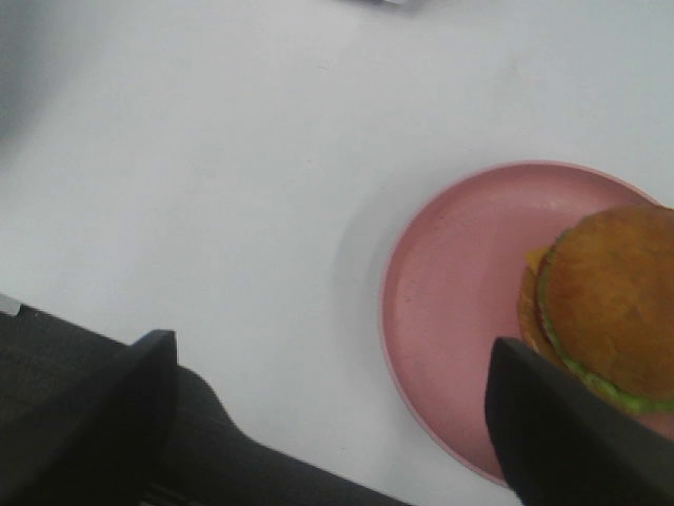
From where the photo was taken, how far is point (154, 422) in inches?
4.11

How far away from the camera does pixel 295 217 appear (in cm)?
37.3

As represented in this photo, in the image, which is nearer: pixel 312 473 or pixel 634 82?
pixel 312 473

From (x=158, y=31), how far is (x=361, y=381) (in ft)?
1.065

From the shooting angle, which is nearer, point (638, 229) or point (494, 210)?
point (638, 229)

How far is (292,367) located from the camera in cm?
33.4

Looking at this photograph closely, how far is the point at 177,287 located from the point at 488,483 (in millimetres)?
230

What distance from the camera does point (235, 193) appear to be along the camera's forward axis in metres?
0.382

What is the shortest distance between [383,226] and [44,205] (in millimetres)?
245

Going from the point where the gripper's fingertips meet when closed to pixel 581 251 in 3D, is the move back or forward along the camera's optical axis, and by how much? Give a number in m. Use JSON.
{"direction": "forward", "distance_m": 0.156}

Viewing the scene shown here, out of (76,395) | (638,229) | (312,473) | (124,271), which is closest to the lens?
(76,395)

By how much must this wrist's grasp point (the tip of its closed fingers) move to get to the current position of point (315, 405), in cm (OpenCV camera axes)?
(-1.4, 7.5, 20.5)

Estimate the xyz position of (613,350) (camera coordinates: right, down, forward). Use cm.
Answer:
(13.4, 5.7, 25.8)

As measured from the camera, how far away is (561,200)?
364mm

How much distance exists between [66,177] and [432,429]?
0.310m

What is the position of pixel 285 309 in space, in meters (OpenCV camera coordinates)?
(-0.034, 0.050, 0.349)

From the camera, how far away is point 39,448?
0.069m

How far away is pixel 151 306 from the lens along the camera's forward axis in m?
0.353

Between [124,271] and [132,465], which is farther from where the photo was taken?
[124,271]

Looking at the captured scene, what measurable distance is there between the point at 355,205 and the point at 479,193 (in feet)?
0.281

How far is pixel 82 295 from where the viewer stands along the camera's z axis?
0.358 m

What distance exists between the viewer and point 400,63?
0.422 meters

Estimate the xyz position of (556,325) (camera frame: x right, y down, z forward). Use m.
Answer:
(0.115, 0.048, 0.279)

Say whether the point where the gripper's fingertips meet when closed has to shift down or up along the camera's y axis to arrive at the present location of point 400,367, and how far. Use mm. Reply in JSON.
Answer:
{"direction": "down", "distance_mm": 51}

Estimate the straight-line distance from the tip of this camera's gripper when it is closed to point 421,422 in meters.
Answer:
0.203

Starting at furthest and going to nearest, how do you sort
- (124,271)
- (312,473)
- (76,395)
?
(124,271) > (312,473) > (76,395)

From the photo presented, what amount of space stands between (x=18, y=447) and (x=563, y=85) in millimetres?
428
